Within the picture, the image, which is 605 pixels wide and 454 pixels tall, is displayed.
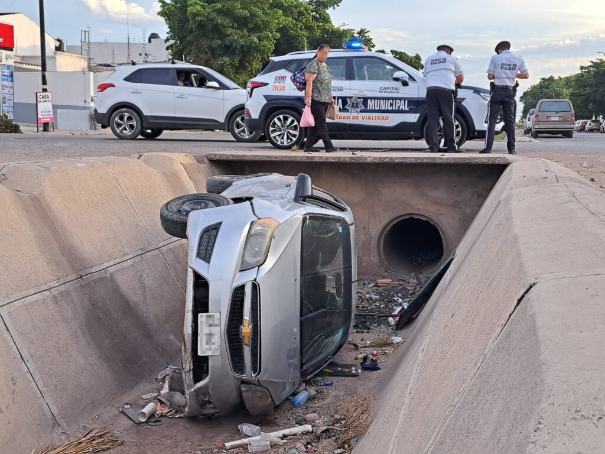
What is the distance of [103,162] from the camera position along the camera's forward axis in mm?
7383

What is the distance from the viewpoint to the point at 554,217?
3490 mm

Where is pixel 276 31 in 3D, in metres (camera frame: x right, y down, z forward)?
(-1.56, -11.59, 37.44)

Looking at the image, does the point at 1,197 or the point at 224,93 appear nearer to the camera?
the point at 1,197

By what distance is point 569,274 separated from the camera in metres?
2.29

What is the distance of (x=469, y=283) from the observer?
3650mm

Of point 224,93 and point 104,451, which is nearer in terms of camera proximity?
point 104,451

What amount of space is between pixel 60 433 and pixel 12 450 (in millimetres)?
508

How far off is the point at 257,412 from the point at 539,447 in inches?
157

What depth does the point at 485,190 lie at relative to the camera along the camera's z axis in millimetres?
10547

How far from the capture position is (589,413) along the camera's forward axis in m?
1.40

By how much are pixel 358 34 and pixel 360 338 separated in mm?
55254

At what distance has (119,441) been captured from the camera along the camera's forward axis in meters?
4.85

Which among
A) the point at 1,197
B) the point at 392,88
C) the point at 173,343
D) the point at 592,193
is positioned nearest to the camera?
the point at 592,193

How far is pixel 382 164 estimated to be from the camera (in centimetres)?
1095

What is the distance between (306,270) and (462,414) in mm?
3412

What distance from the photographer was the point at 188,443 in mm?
4945

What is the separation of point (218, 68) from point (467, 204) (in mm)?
23393

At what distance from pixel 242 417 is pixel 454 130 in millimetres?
7165

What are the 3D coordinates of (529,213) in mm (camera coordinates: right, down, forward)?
(1373, -84, 3822)

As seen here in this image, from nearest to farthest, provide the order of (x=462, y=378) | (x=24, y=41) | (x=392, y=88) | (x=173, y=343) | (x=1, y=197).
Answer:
(x=462, y=378)
(x=1, y=197)
(x=173, y=343)
(x=392, y=88)
(x=24, y=41)

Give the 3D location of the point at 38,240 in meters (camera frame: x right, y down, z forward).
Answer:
(-2.32, 0.12, 5.57)

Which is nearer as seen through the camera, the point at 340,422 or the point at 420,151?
the point at 340,422
